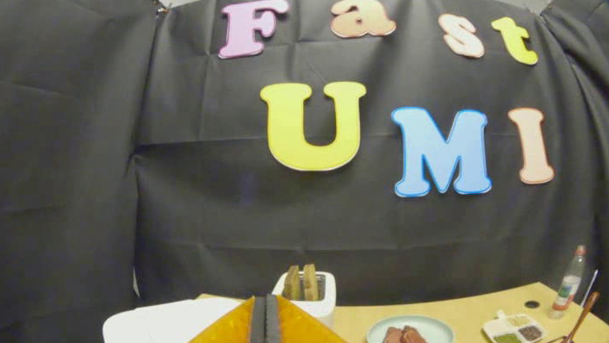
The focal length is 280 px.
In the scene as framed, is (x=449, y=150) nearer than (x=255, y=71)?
Yes

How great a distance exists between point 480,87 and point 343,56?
51.8 cm

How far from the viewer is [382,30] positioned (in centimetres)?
88.6

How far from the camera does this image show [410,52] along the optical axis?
86.6 cm

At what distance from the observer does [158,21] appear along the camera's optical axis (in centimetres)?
106.5

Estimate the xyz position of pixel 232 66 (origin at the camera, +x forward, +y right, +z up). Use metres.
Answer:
(0.966, -0.266, 0.463)

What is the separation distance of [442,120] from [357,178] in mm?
369

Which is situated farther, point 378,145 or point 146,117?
point 146,117

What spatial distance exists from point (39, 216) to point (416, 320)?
1130mm

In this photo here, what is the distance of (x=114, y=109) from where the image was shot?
0.85 m

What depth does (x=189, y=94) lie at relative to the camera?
38.32 inches

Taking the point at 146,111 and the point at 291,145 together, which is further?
the point at 146,111

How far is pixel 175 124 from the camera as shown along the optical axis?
957 mm

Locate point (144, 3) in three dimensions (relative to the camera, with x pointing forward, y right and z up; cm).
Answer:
(93.8, -73.8, 96.7)

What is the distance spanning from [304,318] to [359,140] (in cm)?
78.5

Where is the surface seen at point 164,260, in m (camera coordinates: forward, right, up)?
(0.893, -0.523, -0.389)

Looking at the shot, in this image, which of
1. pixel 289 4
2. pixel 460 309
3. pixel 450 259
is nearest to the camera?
pixel 460 309

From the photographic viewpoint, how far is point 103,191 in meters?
0.79

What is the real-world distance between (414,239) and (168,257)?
87.2 centimetres

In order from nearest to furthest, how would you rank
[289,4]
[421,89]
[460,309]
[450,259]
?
[460,309]
[450,259]
[421,89]
[289,4]

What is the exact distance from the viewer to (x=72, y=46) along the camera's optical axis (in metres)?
0.60

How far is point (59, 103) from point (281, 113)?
76.1cm

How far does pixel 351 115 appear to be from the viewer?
863mm
